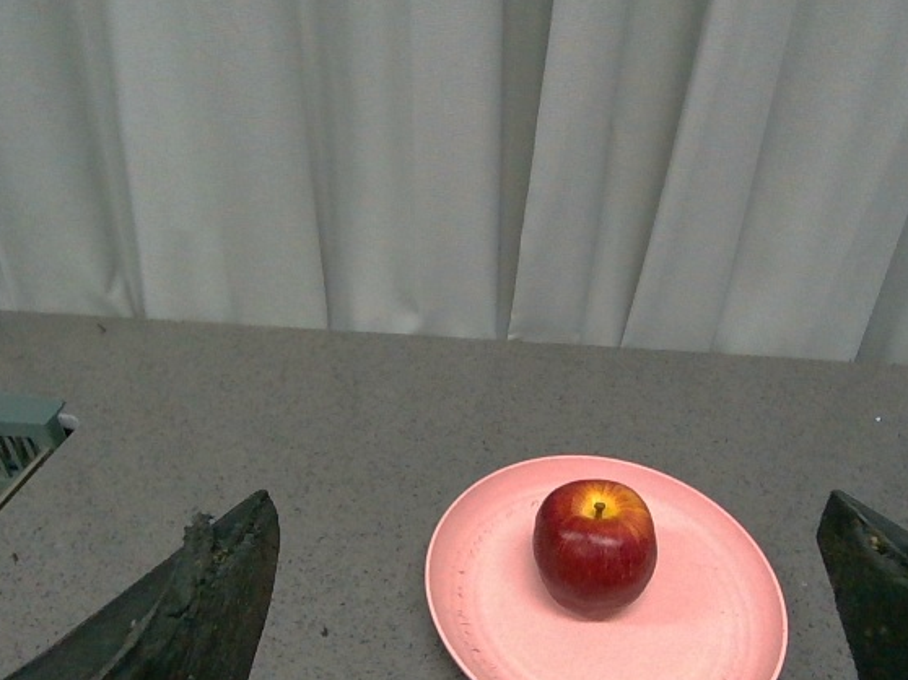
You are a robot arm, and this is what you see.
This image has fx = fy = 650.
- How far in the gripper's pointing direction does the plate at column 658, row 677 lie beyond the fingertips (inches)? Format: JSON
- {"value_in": 6.6}
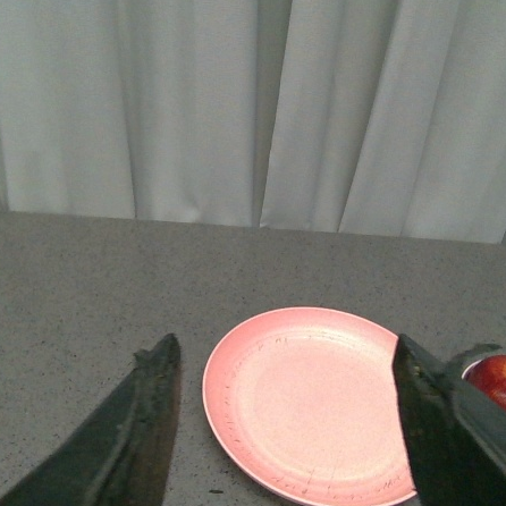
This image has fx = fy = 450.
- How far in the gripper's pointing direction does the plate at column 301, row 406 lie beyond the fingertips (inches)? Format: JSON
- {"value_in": 8.8}
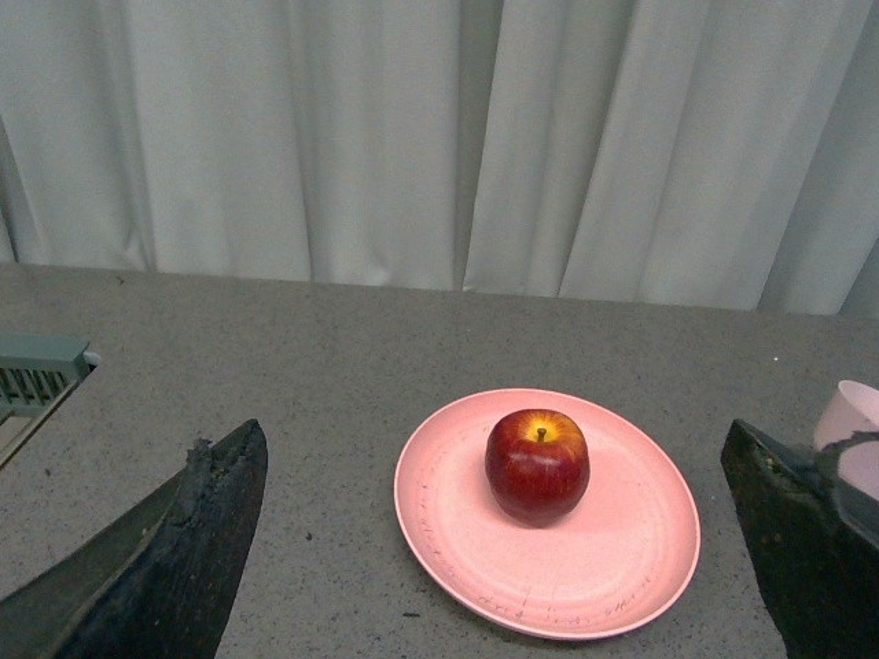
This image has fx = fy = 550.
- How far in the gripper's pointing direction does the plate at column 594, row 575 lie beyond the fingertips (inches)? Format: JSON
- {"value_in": 6.6}
